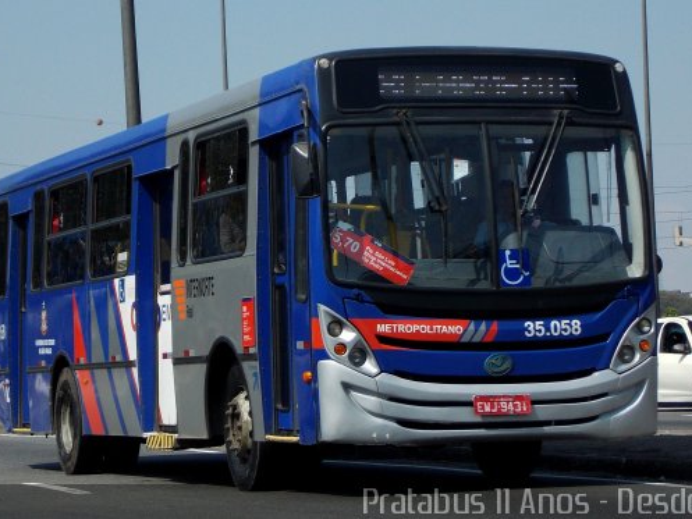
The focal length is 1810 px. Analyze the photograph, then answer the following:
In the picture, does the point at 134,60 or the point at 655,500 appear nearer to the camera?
the point at 655,500

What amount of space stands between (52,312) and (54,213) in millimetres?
1035

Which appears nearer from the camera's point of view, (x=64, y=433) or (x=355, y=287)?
(x=355, y=287)

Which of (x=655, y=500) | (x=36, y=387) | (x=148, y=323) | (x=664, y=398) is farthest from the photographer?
(x=664, y=398)

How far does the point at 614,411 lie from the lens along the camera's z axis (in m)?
12.9

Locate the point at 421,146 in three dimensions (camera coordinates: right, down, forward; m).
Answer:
(0.53, -0.79, 12.74)

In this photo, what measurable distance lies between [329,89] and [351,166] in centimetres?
58

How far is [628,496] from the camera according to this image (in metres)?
12.6

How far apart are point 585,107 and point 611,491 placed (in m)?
2.80

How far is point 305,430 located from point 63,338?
6325 millimetres

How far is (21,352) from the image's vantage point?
20102 mm

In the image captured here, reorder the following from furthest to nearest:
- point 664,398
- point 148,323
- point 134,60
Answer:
point 664,398
point 134,60
point 148,323

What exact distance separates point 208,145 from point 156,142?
128cm

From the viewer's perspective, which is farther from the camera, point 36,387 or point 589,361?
point 36,387

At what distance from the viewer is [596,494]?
12714 millimetres

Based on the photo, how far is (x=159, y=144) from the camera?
15.9 meters

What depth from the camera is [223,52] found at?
3762 centimetres

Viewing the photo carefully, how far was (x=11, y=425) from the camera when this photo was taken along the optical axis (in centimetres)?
2023

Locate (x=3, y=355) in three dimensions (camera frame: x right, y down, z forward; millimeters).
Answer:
(-3901, 1094, 20586)

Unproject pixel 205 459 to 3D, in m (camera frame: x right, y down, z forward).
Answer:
(-1.56, 2.22, 20.06)

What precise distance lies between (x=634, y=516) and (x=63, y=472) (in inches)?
351

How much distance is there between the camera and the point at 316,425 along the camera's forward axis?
498 inches

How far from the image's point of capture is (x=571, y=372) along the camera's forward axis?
12.7 m
